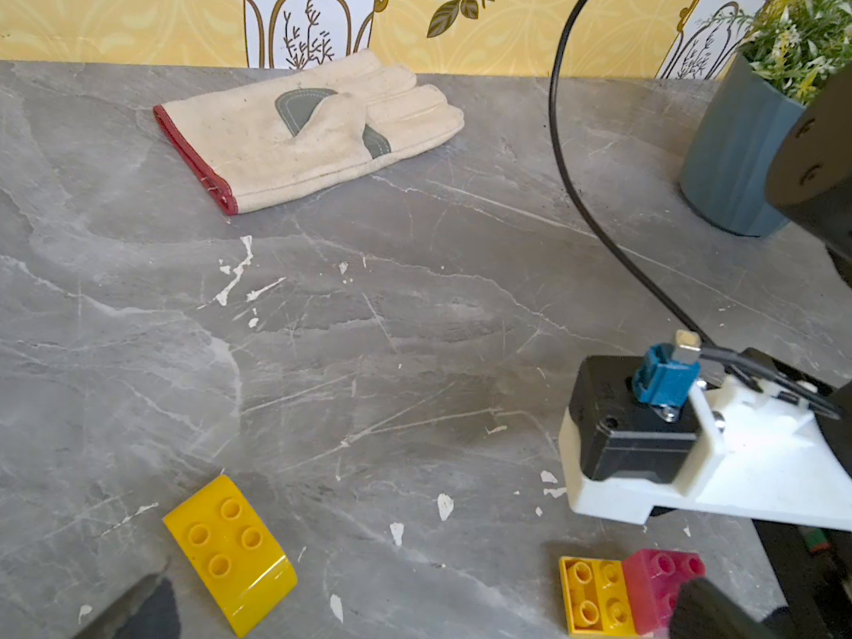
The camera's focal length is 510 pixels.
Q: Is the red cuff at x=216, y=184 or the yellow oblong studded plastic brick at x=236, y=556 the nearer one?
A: The yellow oblong studded plastic brick.
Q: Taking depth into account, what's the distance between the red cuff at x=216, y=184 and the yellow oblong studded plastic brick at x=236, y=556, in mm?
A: ~247 millimeters.
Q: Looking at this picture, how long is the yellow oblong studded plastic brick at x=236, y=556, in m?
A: ~0.060 meters.
